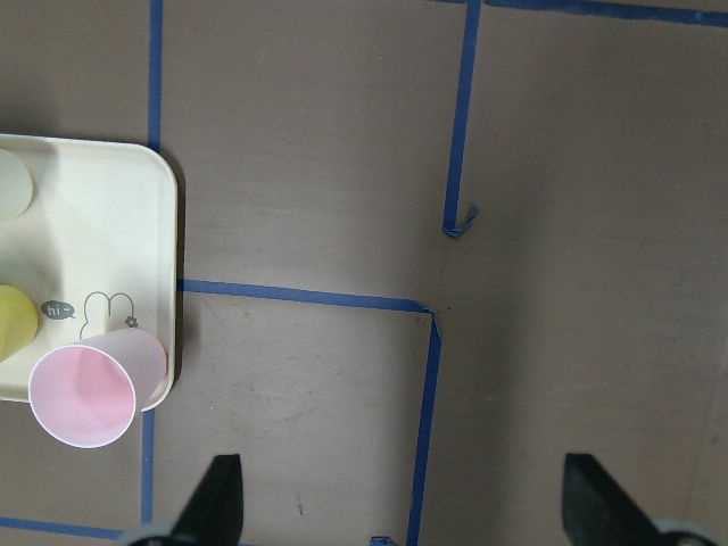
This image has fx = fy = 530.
Determine if the end effector, advanced 7 inches along its pointing direction, would still be short of the pale pink plastic cup. Format: JSON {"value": true}
What is the separation between the fingertips and the tray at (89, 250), in inches? Format: JSON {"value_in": 14.8}
Is the pale pink plastic cup right of the gripper or left of it? Format: JSON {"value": "left"}
